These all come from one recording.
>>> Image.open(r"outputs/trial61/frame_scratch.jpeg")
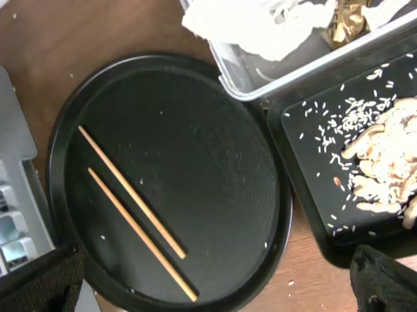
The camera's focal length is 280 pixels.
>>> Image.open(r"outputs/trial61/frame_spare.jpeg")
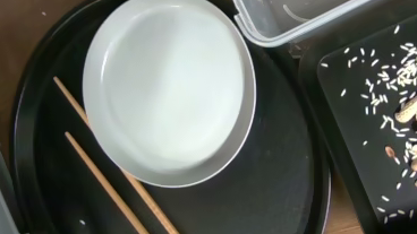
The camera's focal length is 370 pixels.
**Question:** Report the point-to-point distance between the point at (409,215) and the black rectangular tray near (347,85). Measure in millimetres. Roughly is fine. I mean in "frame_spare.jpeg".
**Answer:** 121 mm

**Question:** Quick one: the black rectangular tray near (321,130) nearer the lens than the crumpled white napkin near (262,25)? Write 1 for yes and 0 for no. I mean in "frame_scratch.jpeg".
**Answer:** 0

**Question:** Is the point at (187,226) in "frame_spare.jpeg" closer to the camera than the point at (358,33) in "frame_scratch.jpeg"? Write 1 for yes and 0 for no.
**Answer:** 0

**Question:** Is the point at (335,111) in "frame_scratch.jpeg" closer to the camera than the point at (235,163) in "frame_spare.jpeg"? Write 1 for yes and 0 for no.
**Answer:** 1

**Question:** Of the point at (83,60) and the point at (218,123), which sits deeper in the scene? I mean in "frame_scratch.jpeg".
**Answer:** The point at (83,60)

